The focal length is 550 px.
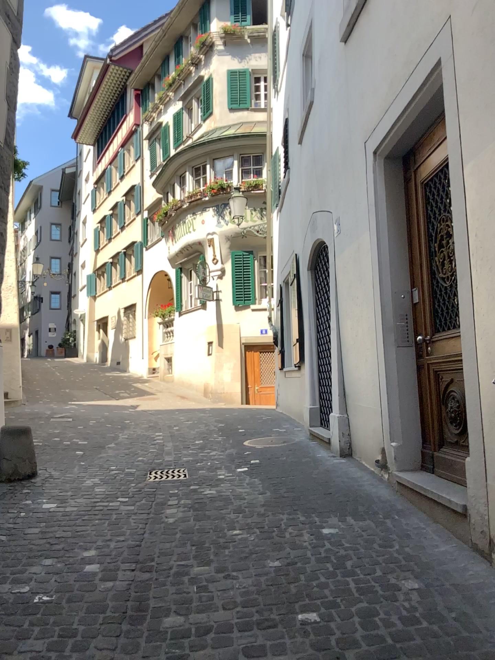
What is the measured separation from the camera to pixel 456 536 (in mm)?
3230

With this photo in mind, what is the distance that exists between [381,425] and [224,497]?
4.74ft

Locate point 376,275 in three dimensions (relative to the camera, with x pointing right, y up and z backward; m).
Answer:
(1.07, 0.44, -4.60)

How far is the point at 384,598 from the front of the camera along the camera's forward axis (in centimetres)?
256

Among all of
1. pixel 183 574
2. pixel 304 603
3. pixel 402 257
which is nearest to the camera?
pixel 304 603

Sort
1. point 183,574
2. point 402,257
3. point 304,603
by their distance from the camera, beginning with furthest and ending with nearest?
point 402,257 > point 183,574 > point 304,603

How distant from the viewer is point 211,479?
4906mm

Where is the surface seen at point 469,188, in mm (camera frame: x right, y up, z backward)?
(1161, 736, -2891)

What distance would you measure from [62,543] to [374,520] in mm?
1978

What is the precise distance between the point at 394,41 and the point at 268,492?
11.8 ft

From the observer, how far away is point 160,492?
4.52 meters

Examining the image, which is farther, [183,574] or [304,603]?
[183,574]

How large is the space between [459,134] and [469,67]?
1.10ft

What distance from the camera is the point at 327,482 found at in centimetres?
463

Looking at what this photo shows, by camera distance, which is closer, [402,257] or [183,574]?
[183,574]

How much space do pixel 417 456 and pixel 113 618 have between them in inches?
108

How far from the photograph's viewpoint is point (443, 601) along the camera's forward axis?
2.52m

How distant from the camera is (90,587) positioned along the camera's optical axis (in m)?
2.80

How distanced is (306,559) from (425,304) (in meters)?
2.09

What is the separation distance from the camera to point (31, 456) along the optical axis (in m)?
4.89

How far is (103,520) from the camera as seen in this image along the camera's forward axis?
149 inches

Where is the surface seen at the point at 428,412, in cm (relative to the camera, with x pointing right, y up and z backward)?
(135, -64, -414)

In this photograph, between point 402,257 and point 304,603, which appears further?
point 402,257
